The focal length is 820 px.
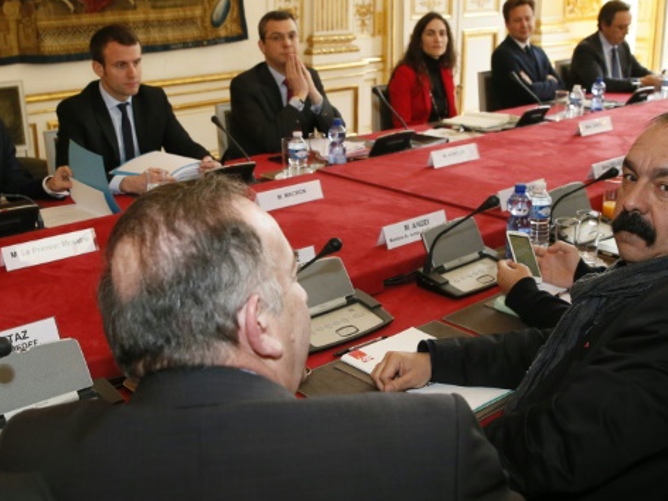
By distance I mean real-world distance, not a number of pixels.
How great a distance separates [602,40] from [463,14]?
1672mm

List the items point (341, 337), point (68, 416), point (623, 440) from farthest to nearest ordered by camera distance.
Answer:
point (341, 337) > point (623, 440) > point (68, 416)

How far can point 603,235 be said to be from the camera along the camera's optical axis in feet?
7.70

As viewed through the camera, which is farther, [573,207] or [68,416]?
[573,207]

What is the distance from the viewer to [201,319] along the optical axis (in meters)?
0.85

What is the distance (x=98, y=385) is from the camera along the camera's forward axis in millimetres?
1479

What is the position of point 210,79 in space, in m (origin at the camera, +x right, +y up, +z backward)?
(-0.83, 1.14, -5.45)

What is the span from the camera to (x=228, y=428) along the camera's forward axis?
0.75 meters

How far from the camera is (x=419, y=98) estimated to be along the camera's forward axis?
444cm

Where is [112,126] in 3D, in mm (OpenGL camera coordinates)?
(-909, 509, -3349)

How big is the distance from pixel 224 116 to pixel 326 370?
8.11 ft

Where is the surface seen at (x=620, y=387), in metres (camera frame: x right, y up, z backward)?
(0.40, -0.19, -1.14)

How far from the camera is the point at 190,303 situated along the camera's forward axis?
0.85 metres

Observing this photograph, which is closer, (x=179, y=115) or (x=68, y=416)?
(x=68, y=416)

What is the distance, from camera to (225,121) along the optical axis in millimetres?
3809

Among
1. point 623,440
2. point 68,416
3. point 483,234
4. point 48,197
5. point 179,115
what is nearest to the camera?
point 68,416

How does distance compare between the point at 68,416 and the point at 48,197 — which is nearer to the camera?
the point at 68,416

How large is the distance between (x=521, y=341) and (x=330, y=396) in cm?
81

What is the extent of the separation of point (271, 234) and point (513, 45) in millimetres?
4449

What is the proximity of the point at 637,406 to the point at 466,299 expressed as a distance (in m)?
0.83

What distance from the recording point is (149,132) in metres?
3.46

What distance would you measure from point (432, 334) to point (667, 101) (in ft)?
11.6

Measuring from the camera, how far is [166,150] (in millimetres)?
3639
